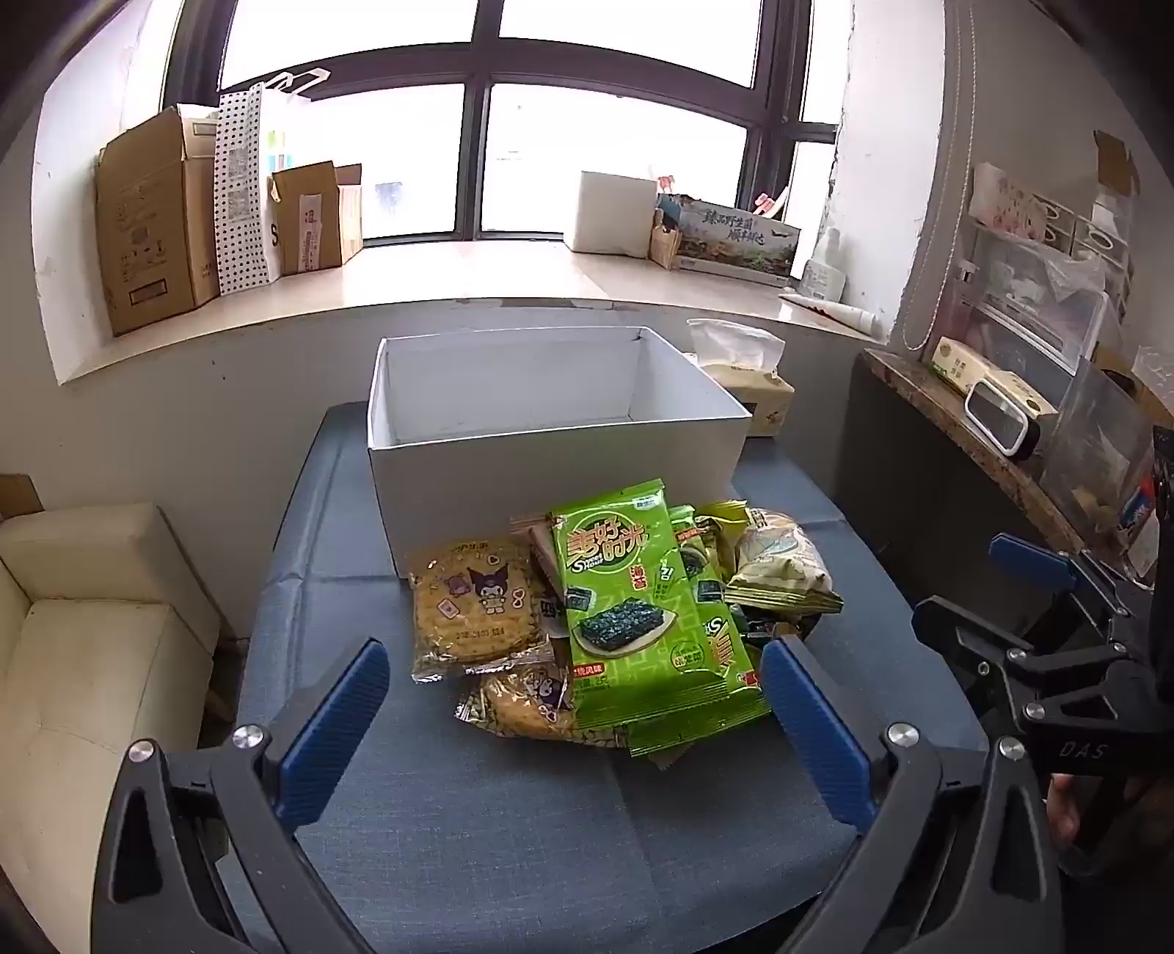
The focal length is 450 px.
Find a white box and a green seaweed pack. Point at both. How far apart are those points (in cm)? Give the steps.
White box: pixel (462, 448), depth ~ 27.0 cm
Green seaweed pack: pixel (642, 654), depth ~ 22.4 cm
Offset in the image plane ~ 15.3 cm
Depth offset = 27.0 - 22.4 = 4.6 cm
Distance = sqrt(offset in the image plane**2 + depth offset**2) = sqrt(15.3**2 + 4.6**2) = 16.0 cm
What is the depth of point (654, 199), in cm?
74.4
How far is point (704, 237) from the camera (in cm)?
75.8
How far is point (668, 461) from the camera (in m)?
0.336
